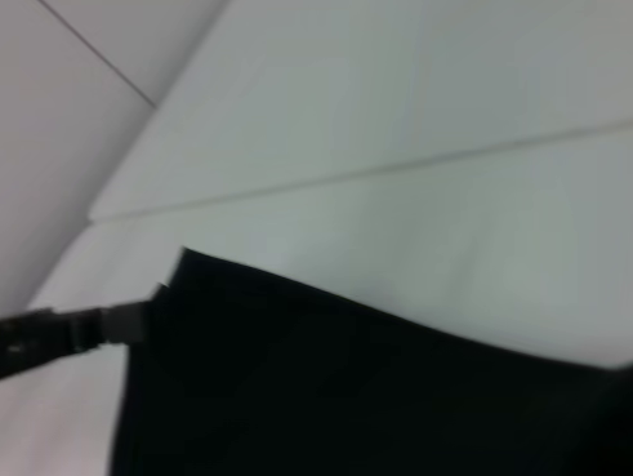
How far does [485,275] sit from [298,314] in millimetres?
122

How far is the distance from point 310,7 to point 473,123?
0.379m

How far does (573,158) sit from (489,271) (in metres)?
0.076

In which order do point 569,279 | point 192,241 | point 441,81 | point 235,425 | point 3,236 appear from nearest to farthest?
point 569,279
point 235,425
point 441,81
point 192,241
point 3,236

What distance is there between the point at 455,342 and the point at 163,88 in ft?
2.258

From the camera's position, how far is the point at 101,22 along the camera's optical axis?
0.917 meters

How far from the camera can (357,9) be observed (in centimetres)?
71.9

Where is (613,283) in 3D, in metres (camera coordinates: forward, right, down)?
(0.339, 0.130, 0.020)

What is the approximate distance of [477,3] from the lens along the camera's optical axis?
0.577m

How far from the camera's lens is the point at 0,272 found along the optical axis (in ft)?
2.816

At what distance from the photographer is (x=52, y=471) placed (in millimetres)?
565

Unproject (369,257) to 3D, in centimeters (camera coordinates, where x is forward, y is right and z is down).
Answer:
(47.1, 3.2, 1.2)

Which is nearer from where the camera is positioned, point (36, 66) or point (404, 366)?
point (404, 366)

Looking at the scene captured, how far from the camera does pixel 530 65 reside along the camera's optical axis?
48.2 centimetres

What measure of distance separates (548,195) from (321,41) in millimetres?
384

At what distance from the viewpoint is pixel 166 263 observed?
0.653 meters

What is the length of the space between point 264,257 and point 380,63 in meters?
0.188

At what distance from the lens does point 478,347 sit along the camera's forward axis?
36.6 centimetres

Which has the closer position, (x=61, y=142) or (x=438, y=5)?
(x=438, y=5)

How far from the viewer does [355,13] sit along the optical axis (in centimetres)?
71.9

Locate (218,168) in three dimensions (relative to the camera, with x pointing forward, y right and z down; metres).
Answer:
(0.707, -0.088, -0.063)

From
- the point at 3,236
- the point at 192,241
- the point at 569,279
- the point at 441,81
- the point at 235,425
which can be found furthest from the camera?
the point at 3,236
